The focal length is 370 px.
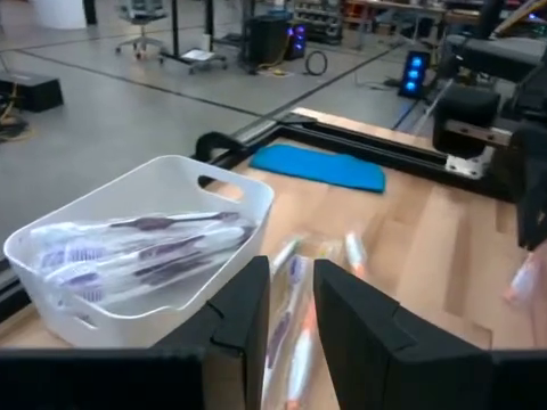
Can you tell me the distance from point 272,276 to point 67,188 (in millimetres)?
1997

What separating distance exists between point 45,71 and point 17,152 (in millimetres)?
1775

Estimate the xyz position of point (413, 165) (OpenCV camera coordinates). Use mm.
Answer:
(219, -62, 590)

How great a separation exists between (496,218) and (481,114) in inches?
11.16

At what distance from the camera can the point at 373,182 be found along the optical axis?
54.9cm

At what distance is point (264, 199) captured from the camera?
0.35 meters

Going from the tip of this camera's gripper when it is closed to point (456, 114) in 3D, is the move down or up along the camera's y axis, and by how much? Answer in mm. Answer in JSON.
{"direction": "up", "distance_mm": 88}

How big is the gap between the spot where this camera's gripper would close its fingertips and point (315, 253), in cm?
28.8

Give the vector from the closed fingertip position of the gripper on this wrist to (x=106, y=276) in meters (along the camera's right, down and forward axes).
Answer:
(-0.114, 0.026, 0.125)

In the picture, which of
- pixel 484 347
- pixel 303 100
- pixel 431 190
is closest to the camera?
pixel 484 347

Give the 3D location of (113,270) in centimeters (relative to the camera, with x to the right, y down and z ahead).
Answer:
(-10.9, 4.4, 24.5)

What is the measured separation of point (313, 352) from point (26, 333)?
0.23 m

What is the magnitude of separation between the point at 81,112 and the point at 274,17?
2.62 meters

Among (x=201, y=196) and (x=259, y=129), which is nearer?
(x=201, y=196)

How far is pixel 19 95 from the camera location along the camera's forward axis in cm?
271.3

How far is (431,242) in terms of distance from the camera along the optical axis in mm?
443

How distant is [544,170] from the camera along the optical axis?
0.25 m

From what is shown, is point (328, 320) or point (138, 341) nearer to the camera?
point (328, 320)

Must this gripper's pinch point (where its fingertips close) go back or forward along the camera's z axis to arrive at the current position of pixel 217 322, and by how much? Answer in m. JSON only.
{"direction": "back", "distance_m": 0.043}

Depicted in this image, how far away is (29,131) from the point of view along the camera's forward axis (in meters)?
2.53

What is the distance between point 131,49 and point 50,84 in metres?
2.13

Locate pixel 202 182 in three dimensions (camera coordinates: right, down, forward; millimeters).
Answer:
(-81, -25, 413)

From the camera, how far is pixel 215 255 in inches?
12.80

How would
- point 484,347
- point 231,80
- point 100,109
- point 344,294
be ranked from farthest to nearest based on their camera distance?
point 231,80, point 100,109, point 484,347, point 344,294

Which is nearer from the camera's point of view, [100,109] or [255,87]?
[100,109]

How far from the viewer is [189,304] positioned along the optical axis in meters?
0.26

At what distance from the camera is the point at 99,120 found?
110.99 inches
